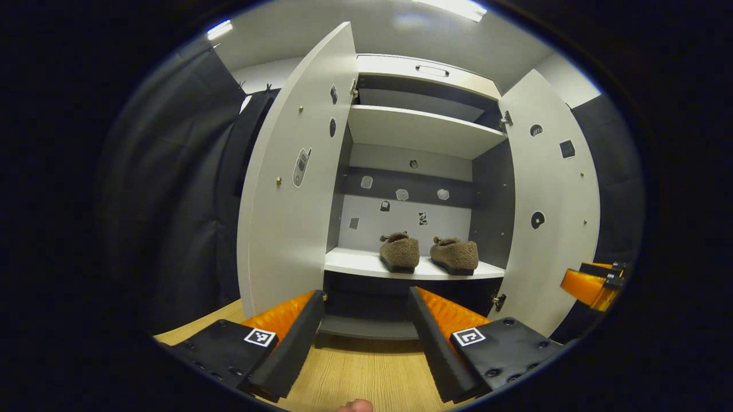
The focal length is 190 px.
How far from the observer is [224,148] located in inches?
28.62

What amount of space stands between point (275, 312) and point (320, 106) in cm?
27.4

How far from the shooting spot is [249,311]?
117mm

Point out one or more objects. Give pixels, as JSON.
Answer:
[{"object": "handle", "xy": [432, 70]}]

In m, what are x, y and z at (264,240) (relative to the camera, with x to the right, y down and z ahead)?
(-0.090, 0.032, 0.145)

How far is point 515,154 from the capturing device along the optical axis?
1.159 ft

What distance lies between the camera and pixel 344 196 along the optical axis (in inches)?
25.72

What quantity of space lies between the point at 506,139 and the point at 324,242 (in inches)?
23.49

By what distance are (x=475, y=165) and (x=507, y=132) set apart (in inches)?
9.87

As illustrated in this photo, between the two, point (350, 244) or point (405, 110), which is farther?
point (350, 244)

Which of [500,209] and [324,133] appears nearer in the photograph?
[324,133]

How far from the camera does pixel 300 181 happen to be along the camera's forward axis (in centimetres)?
20.9

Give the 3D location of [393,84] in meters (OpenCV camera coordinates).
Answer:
(0.088, -0.454, 0.458)

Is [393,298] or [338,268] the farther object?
[393,298]

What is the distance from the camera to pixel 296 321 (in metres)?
0.090

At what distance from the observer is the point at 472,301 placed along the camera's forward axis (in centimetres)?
47.1

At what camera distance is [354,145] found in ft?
2.139

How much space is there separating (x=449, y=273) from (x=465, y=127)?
0.440 m
